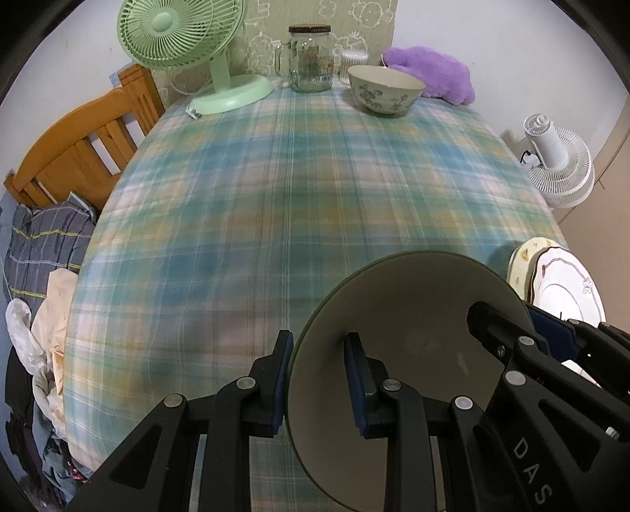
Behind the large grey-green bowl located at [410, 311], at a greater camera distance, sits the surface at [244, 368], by 46 millimeters.
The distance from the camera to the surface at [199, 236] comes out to 216 millimeters.
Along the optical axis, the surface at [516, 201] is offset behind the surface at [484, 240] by 34 millimeters.
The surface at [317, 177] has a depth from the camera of 250 millimeters.
